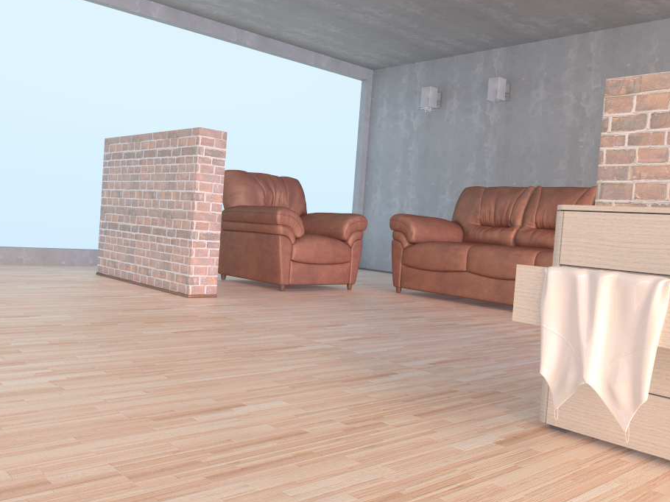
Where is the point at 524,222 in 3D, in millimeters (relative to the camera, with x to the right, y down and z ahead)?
(1532, -229, 5261)

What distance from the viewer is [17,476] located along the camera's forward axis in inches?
48.2

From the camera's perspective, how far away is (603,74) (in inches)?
232

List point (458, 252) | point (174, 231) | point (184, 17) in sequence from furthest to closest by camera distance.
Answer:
1. point (184, 17)
2. point (458, 252)
3. point (174, 231)

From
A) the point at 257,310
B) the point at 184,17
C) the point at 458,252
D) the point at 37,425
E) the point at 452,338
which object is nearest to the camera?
the point at 37,425

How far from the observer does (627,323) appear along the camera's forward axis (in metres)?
1.39

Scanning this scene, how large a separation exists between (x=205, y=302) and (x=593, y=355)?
2.80m

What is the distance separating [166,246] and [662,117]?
10.3ft

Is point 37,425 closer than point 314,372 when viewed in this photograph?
Yes

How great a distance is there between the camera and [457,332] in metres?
3.43

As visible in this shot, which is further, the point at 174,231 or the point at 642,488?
the point at 174,231

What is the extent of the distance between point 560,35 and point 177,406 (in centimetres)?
568

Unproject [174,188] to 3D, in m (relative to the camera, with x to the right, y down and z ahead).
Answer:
(-1.04, -0.40, 4.24)

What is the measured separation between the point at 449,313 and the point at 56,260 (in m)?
3.49

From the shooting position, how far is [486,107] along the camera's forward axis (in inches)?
269

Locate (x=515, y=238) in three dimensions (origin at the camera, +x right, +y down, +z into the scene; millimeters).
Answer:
(1448, -97, 5216)

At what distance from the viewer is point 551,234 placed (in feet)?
16.4

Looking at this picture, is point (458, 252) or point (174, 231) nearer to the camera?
point (174, 231)

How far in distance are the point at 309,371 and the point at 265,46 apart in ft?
17.8

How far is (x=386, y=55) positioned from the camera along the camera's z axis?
24.1ft

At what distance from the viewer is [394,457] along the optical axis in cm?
147

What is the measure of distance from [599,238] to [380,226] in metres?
6.25

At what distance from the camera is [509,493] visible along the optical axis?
4.29ft
